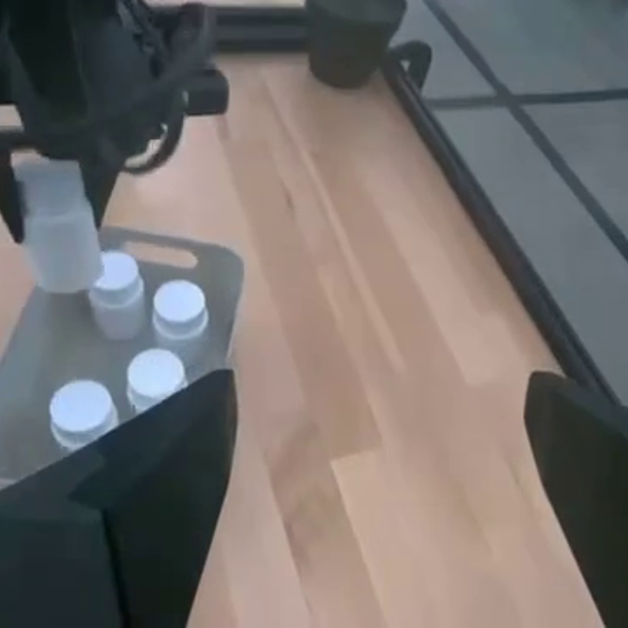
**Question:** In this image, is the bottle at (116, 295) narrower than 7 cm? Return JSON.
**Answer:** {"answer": true}

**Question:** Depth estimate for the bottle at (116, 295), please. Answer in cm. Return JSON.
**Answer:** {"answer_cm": 41}

